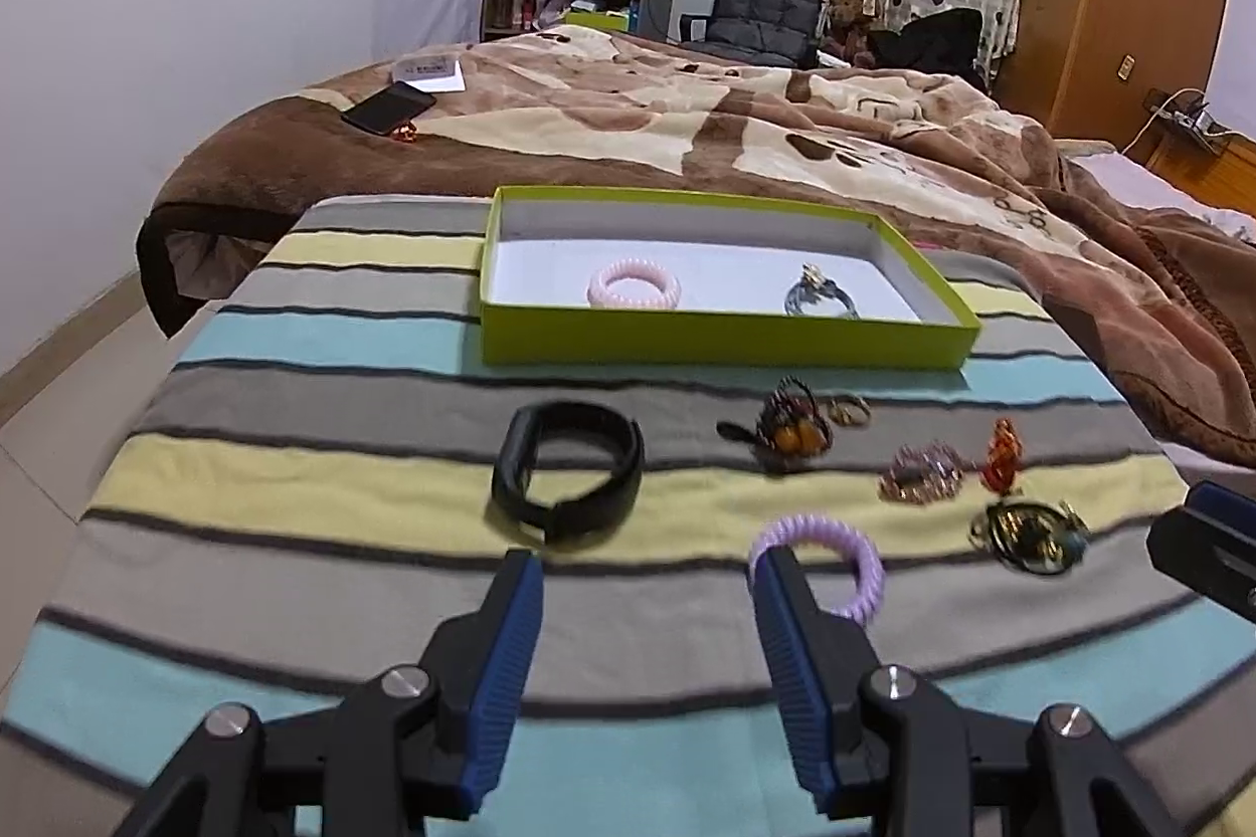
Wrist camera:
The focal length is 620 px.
If someone wrongly assumed the phone near (393, 107) and the black wristband near (605, 505) were equally far from the camera, would they overestimate or underestimate how big the phone near (393, 107) is compared with the black wristband near (605, 505)?
a) underestimate b) overestimate
Answer: a
Going from the bottom of the image toward the top, which do you get to later: the black wristband near (605, 505) or the phone near (393, 107)?
a) the phone b) the black wristband
Answer: a
Counting objects from the left edge of the photo, would the phone near (393, 107) be counted before the black wristband near (605, 505)?
a) no b) yes
Answer: b
If a point cloud filter discards everything nearer than a cutoff distance, which of the phone near (393, 107) or the black wristband near (605, 505) could survive while the other is cut?
a) the phone b) the black wristband
Answer: a
Would a coin placed midway between the black wristband near (605, 505) and the phone near (393, 107) be on the right of the phone near (393, 107) in the photo?
a) no b) yes
Answer: b
